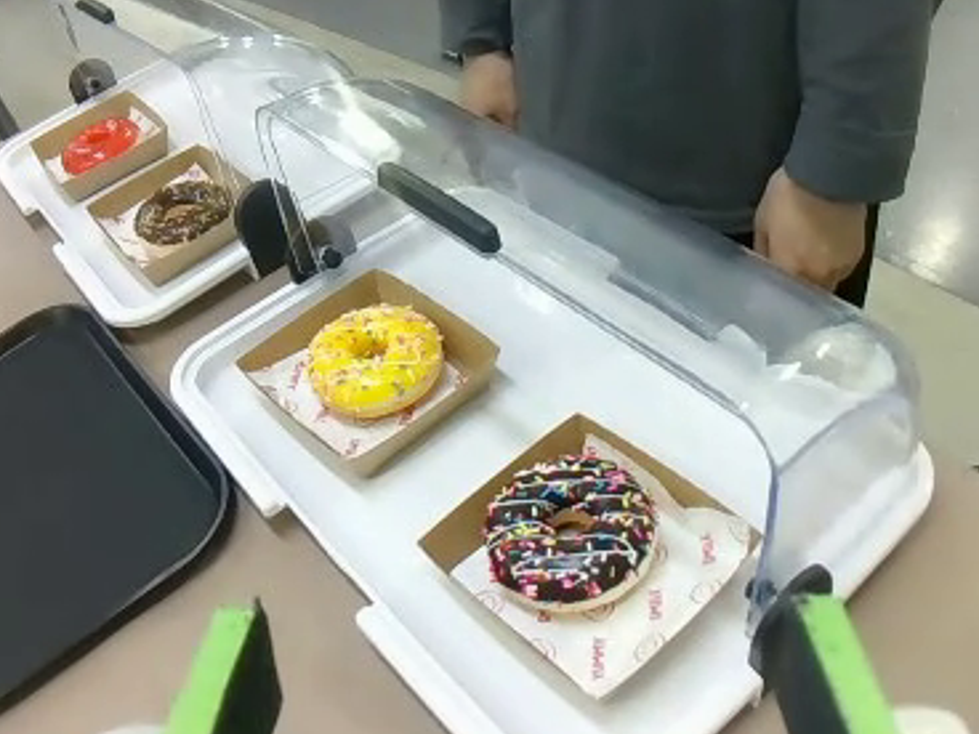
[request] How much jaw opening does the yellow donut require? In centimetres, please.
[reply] About 9.1 cm.
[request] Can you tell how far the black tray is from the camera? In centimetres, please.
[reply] About 63.3 cm.
